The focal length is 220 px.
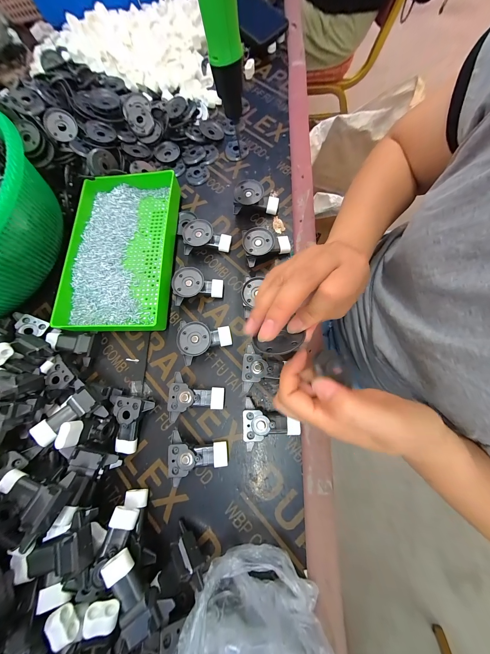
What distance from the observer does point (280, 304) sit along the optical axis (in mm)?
148

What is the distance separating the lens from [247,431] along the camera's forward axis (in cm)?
23.9

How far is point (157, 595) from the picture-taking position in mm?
196

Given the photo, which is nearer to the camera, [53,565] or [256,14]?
[53,565]

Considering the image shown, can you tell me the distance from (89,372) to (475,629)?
1482 millimetres

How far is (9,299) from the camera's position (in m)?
0.291

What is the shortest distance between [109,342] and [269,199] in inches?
12.41

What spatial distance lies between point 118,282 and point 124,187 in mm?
163

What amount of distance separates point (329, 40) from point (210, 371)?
3.891ft

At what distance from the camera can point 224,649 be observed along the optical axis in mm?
173

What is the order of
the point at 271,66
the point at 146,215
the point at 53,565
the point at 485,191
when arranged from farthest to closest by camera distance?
1. the point at 271,66
2. the point at 146,215
3. the point at 53,565
4. the point at 485,191

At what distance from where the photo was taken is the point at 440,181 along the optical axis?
220 mm

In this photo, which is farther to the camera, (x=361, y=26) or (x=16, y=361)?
(x=361, y=26)

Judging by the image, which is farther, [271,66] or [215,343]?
[271,66]

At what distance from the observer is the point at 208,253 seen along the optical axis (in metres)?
0.330

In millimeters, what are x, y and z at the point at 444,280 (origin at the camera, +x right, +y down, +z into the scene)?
(174, -40, 195)

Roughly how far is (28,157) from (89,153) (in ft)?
0.287

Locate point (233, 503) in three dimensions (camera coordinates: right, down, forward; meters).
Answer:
(-0.015, 0.202, 0.245)

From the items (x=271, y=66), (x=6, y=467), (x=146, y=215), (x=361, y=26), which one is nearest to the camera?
(x=6, y=467)

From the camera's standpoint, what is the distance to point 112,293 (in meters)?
0.304

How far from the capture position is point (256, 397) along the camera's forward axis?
274mm

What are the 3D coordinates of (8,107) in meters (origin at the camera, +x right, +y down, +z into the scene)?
(-0.347, -0.319, 0.313)

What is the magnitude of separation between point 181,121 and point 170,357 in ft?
1.341
